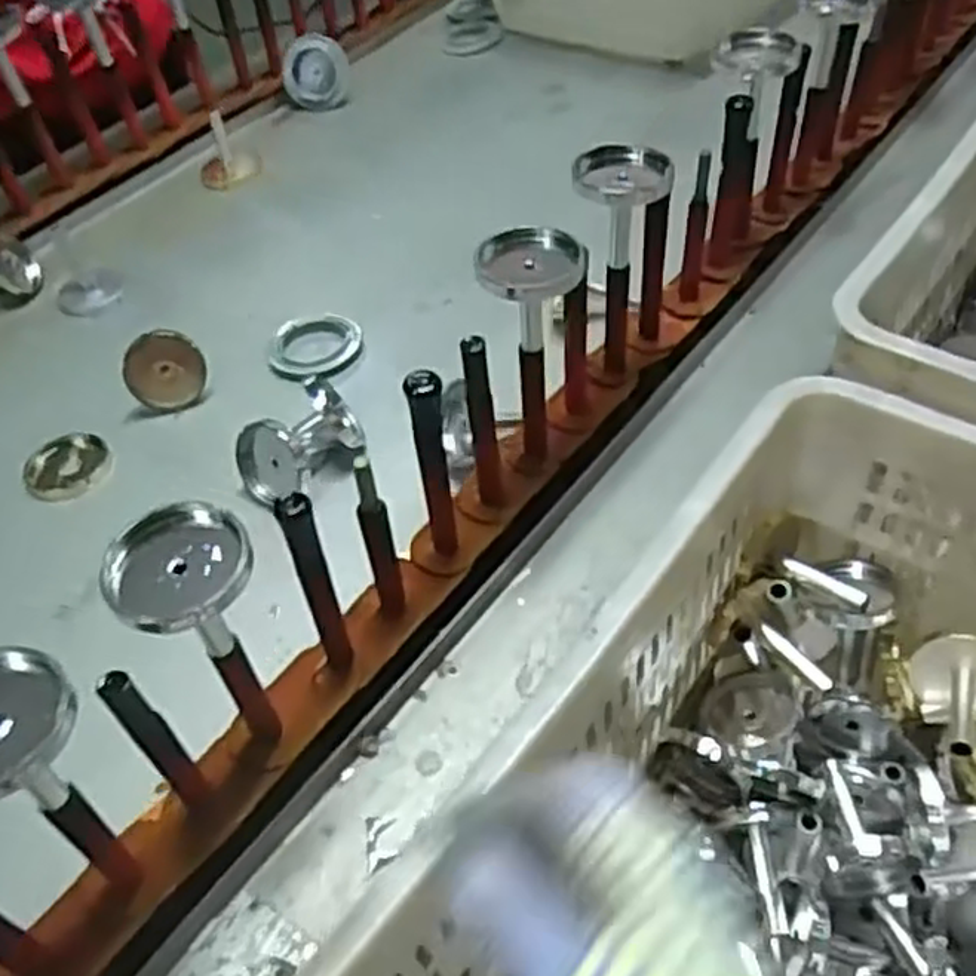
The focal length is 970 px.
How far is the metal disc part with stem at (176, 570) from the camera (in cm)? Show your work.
Edges: (112, 543), (243, 590)
Real size ≈ 6.7 cm
Apparent size = sqrt((243 - 112)^2 + (590 - 543)^2) = 139 px
Distance = focal length * real size / apparent size = 970 * 6.7 / 139 = 46.8 cm
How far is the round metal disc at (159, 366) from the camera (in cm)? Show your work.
Edges: (121, 371), (207, 371)
Real size ≈ 7.4 cm
Apparent size = 207 - 121 = 86 px
Distance = focal length * real size / apparent size = 970 * 7.4 / 86 = 83.5 cm
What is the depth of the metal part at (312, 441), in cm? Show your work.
Edges: (242, 484), (350, 410)
Real size ≈ 10.1 cm
Apparent size = sqrt((350 - 242)^2 + (484 - 410)^2) = 131 px
Distance = focal length * real size / apparent size = 970 * 10.1 / 131 = 74.8 cm
